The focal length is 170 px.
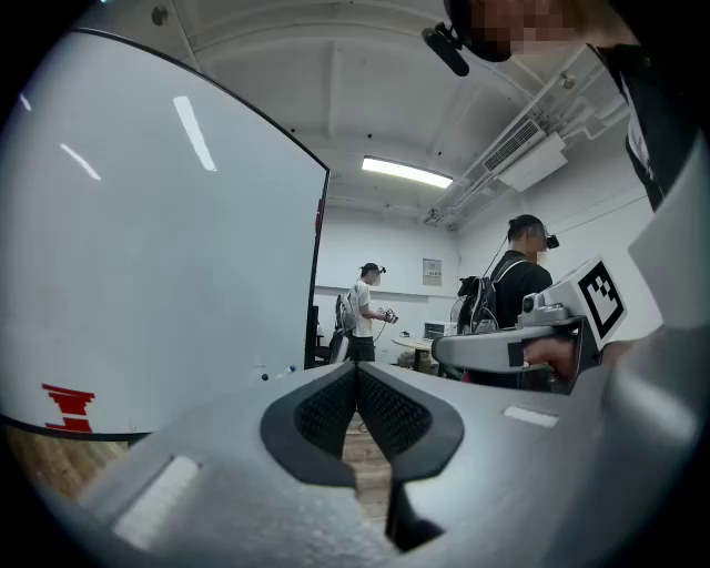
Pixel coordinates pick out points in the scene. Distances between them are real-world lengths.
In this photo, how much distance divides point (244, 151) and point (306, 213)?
27.7 cm

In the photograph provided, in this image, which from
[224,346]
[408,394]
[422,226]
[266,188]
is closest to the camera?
[408,394]

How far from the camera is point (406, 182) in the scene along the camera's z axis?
278.6 centimetres

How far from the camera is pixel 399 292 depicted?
338.8 cm

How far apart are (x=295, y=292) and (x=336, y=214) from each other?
322.1 centimetres

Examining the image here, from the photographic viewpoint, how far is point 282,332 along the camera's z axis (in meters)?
0.47

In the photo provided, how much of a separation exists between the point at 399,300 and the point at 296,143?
3.24 metres

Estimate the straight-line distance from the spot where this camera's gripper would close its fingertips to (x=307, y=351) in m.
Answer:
0.50

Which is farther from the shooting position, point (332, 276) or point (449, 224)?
point (449, 224)

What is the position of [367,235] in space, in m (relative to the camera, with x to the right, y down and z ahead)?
(0.280, -0.965, 3.425)

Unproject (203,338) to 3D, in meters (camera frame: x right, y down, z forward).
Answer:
(-0.331, 0.126, 0.283)

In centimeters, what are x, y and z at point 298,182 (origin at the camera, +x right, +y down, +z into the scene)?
(-19.2, -34.5, 51.6)

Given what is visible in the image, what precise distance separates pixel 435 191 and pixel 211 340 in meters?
3.73

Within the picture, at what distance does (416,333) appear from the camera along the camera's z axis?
335.8 centimetres

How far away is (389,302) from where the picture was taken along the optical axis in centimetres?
335.2

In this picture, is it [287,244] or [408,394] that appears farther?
[287,244]

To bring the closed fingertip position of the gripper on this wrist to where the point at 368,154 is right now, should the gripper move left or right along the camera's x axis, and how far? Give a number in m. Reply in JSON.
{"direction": "right", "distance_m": 0.223}

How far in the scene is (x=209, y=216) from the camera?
0.29m

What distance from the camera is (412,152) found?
2196 millimetres

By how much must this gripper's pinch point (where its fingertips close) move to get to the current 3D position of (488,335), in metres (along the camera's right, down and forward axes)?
(0.102, -0.009, 0.003)

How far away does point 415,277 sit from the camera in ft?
11.42

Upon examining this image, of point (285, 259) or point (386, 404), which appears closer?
point (386, 404)

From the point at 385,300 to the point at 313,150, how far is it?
2.99 m

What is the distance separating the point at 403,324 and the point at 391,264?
50.31 inches

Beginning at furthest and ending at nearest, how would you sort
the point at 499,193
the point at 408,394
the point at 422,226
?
the point at 422,226, the point at 499,193, the point at 408,394

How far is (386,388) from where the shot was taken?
0.254 ft

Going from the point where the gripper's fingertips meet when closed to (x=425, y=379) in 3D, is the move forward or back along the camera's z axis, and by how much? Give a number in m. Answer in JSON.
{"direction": "back", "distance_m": 0.034}
